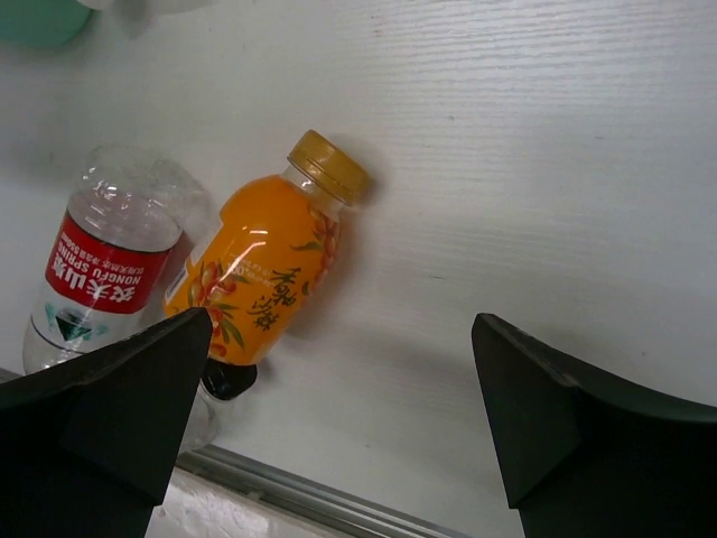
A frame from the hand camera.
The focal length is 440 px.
The surface at <422, 513> is how far from the camera? Report lengths in inches. Answer in JSON. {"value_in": 10.7}
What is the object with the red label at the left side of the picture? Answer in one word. Bottle
Give me the range from the camera to the surface at <613, 465>. Report lengths in inches. Answer in JSON. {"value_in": 2.7}
I'm trying to figure out how much farther back the surface at <258, 436> is than the red-label bottle at <106, 262>. Any idea? Report lengths in inches. Answer in JSON. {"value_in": 2.0}
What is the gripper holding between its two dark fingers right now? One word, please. Nothing
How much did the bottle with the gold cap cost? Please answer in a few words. Can't tell from the photo.
What's the z-distance of the surface at <439, 446> from the camera? Report lengths in inches. Answer in JSON. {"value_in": 10.1}
